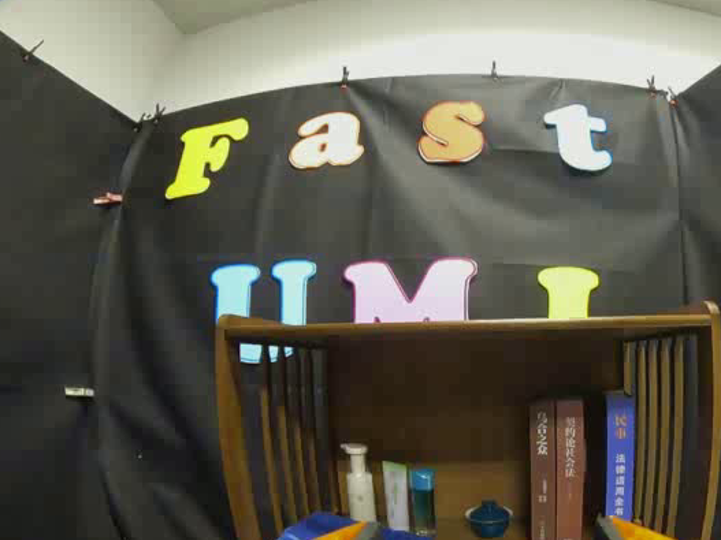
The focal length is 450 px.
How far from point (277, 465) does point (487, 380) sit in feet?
1.28

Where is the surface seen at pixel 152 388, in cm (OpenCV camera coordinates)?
(-66.0, 36.5, 122.7)

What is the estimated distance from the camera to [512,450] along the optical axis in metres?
0.68

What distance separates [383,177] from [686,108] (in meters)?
1.06

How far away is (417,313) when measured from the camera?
108.5 cm

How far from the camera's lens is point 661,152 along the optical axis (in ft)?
3.78

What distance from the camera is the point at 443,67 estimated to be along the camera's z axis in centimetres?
147.1

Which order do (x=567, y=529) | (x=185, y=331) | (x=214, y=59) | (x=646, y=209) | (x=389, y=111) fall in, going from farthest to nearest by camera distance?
(x=214, y=59)
(x=389, y=111)
(x=185, y=331)
(x=646, y=209)
(x=567, y=529)

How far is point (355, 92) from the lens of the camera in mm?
1460

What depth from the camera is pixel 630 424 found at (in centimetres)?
48.0

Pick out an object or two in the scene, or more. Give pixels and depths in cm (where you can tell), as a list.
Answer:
- white pump bottle [357,484]: 63.2 cm
- small dark blue lidded bowl [489,518]: 55.8 cm
- teal bottle [423,502]: 60.0 cm
- shelf hutch [467,335]

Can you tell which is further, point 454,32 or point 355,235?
point 454,32

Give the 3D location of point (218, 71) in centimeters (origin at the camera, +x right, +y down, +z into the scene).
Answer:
(-68.2, -99.5, 170.2)

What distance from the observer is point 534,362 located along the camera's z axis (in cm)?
71.1

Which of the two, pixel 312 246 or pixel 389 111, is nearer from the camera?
pixel 312 246

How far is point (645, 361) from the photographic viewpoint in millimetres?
544

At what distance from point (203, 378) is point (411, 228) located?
0.74 meters

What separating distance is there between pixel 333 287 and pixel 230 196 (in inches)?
20.38
